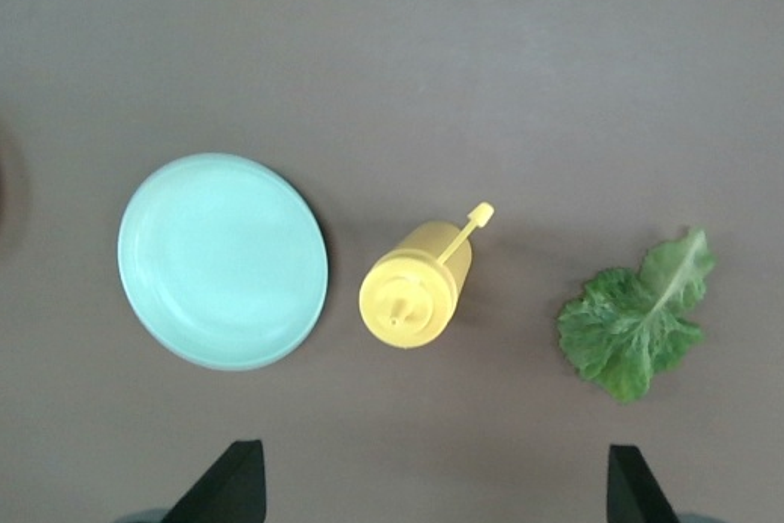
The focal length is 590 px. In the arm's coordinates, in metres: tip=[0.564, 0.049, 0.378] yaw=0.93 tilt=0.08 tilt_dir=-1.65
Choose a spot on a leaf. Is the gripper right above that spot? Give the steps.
Leaf: at (623, 330)
Where the gripper would land: (493, 244)
Gap right in the picture ~ 0.117 m
Gap up in the picture ~ -0.076 m
Picture right, in the arm's axes = (cos(yaw), sin(yaw)) = (cos(0.93), sin(0.93)) = (0.598, 0.802)
Picture up, in the arm's axes = (-sin(yaw), cos(yaw)) = (-0.802, 0.598)
Move = gap right * picture right + gap up * picture up = 0.117 * (0.598, 0.802) + (-0.076) * (-0.802, 0.598) = (0.131, 0.048) m
Goal = tip + move = (0.564, 0.049) + (0.131, 0.048) = (0.695, 0.097) m
Length of the move = sqrt(0.131**2 + 0.048**2) = 0.140 m
Lined up (within 0.02 m)? 0.140 >= 0.02, so no
